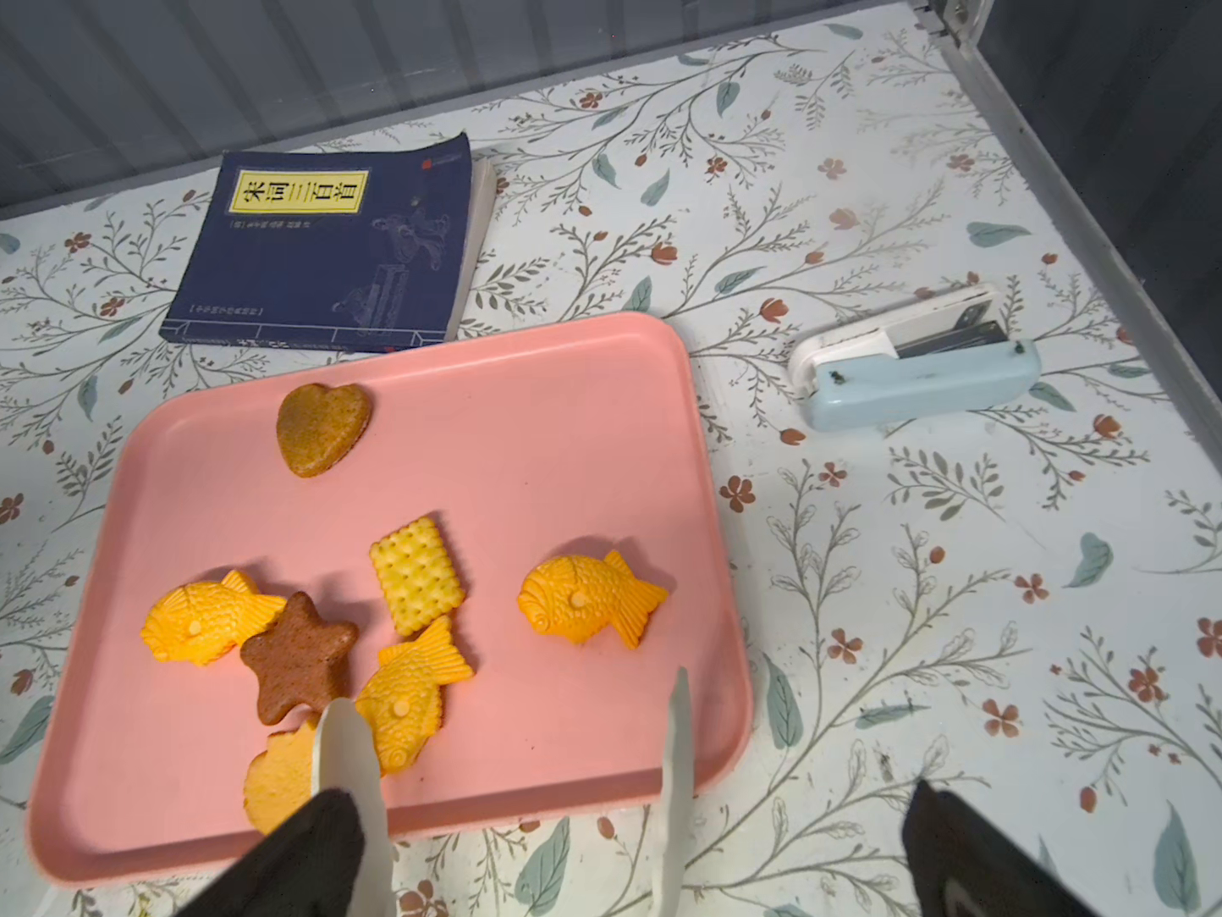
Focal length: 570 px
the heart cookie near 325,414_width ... 47 mm
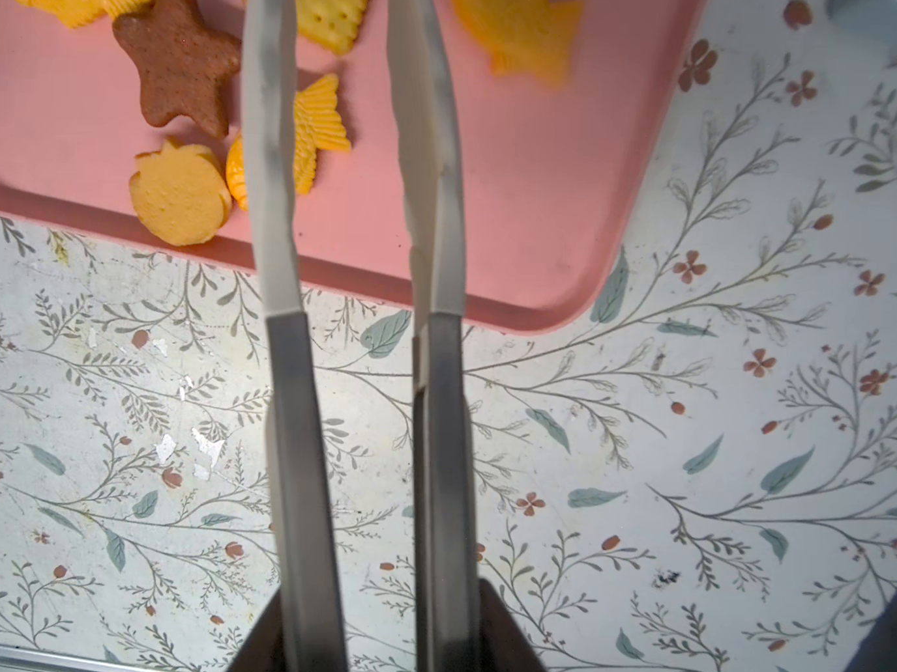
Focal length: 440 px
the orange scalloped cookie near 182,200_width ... 41 mm
